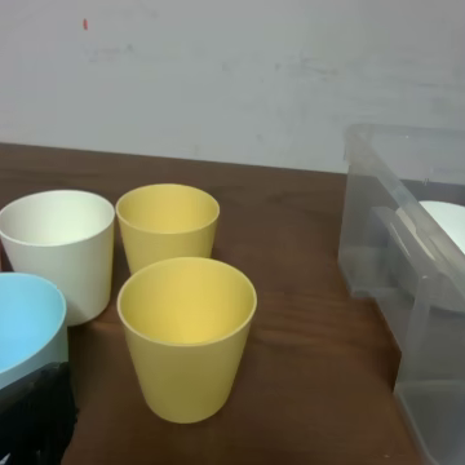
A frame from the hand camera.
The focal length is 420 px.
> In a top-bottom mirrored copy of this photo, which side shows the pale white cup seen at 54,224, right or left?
Left.
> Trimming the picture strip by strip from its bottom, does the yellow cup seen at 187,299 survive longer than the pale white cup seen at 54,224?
No.
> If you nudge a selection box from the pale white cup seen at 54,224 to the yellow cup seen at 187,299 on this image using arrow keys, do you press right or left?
Right.
